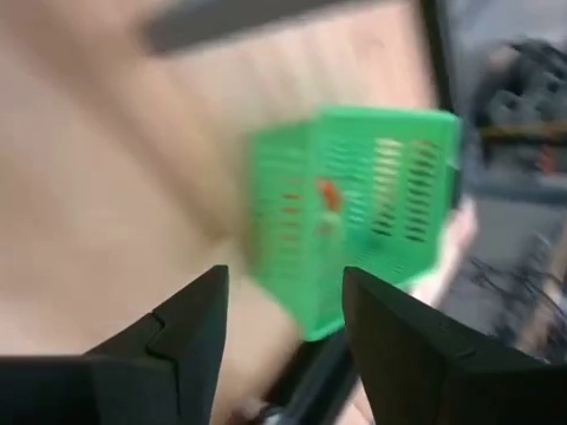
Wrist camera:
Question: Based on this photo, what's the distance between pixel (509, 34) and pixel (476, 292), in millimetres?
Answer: 2024 millimetres

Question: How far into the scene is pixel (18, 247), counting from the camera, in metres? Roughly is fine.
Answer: 0.14 metres

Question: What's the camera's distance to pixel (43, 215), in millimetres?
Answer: 145 millimetres

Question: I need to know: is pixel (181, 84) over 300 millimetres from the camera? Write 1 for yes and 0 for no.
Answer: 0

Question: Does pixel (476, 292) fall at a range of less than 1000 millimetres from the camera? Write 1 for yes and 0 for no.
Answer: 0

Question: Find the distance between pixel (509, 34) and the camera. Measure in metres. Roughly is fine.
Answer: 2.95 metres

